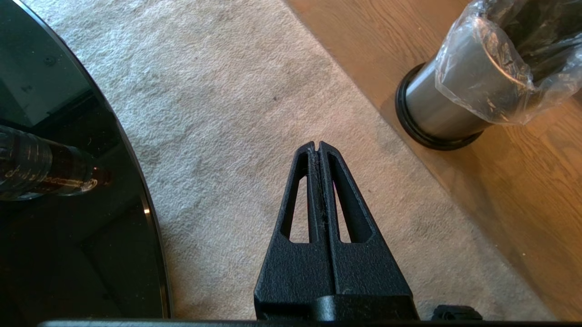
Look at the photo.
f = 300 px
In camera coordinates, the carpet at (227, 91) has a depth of 74 centimeters.
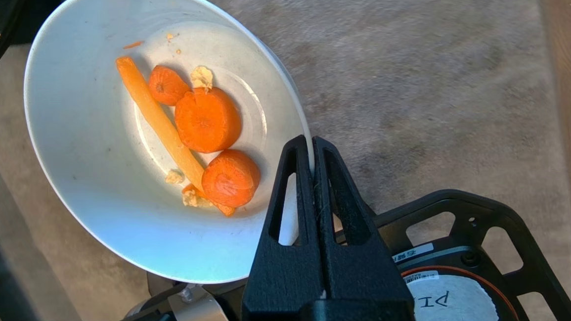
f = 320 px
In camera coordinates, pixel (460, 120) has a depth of 68 centimeters.
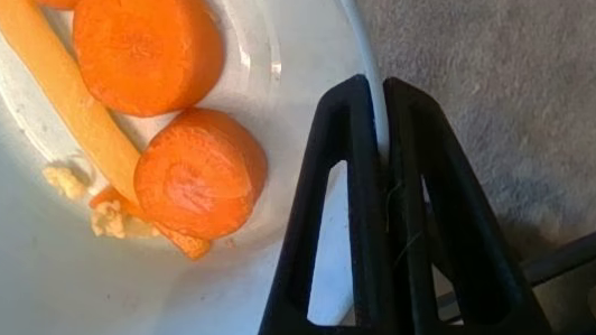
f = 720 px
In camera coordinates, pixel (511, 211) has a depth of 75 centimeters.
